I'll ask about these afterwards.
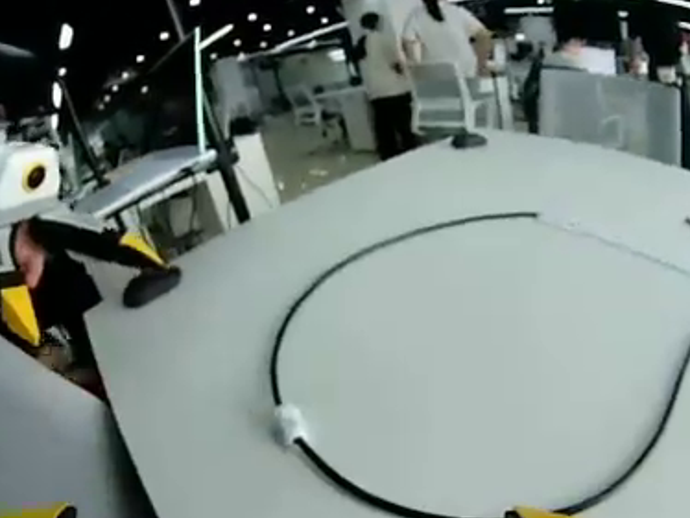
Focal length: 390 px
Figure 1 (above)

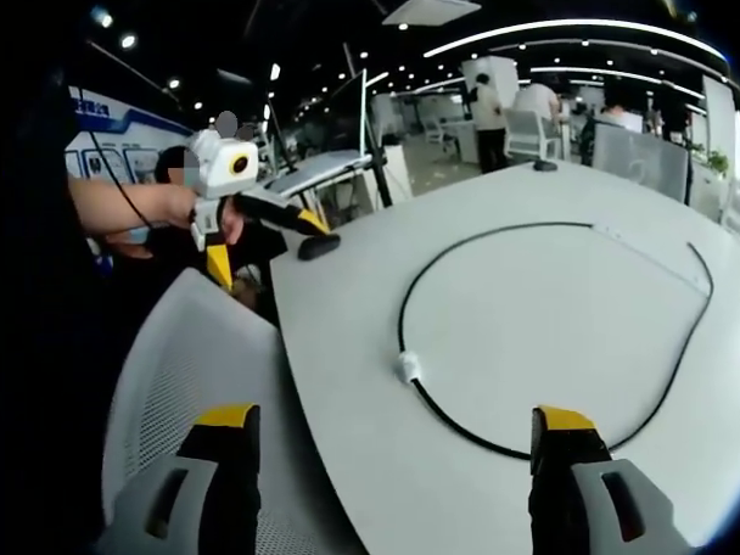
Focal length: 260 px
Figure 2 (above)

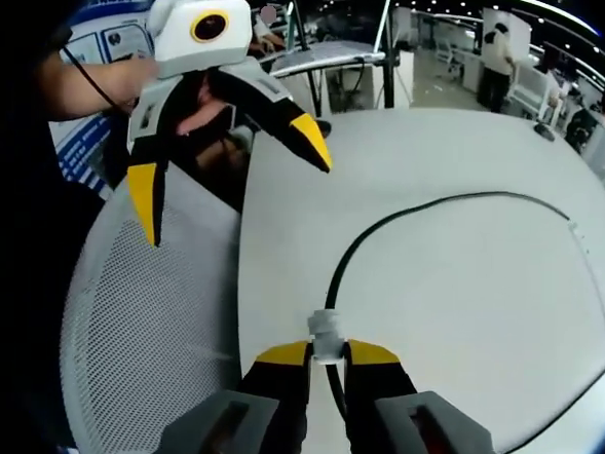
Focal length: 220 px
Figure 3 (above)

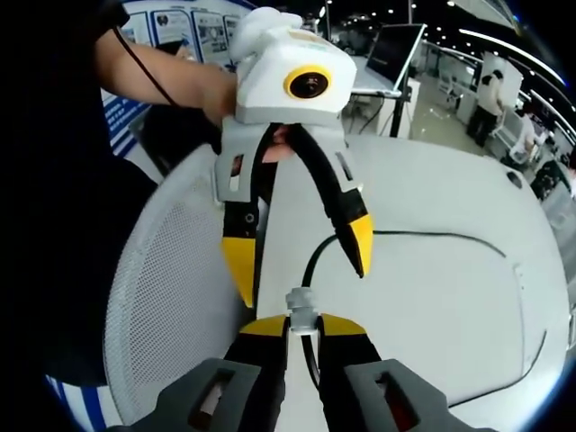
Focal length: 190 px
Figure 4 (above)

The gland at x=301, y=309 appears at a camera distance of 0.114 meters.
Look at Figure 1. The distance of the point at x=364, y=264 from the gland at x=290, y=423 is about 0.262 meters.
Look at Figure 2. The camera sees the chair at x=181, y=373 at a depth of 0.200 meters.
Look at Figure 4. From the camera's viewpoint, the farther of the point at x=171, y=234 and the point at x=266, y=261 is the point at x=266, y=261.
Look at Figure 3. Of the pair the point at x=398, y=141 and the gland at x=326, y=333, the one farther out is the point at x=398, y=141.
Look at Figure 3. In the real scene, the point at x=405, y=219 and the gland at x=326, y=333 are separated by 0.200 meters, point to point.
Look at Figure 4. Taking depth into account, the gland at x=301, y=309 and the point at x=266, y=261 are 0.188 meters apart.
